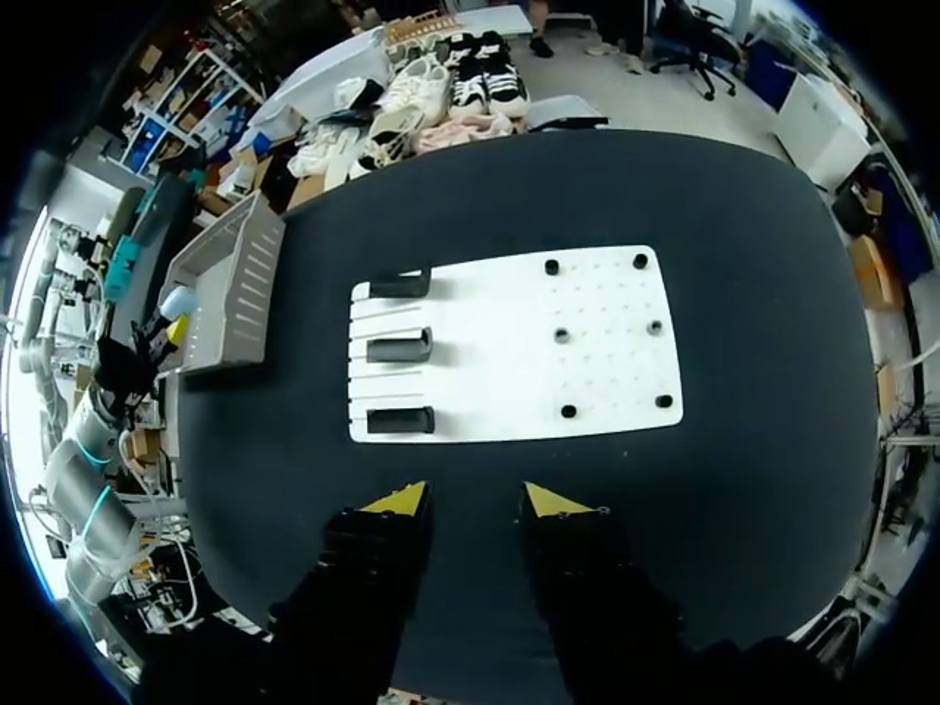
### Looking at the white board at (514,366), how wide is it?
About 6.2 in

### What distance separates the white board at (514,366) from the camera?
About 9.9 in

